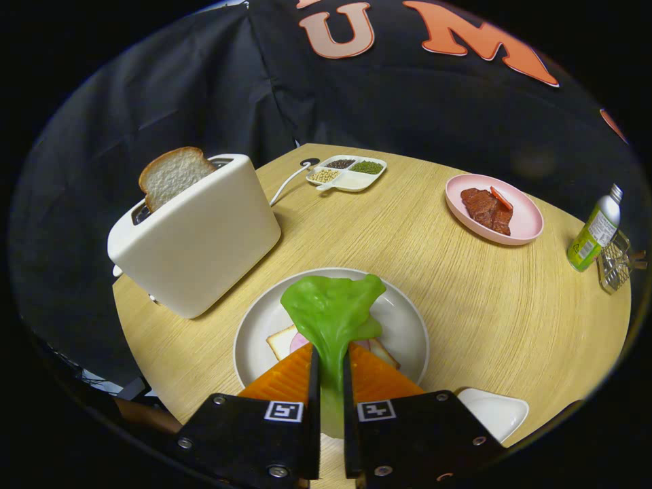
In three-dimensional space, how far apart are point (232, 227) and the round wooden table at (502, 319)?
Approximately 35.5 centimeters.
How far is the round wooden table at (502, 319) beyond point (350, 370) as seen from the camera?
About 8.9 centimeters.
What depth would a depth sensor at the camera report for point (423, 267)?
Approximately 27.4 centimeters.
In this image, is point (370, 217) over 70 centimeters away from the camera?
nope
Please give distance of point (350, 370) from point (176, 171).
26.8 centimeters or so.
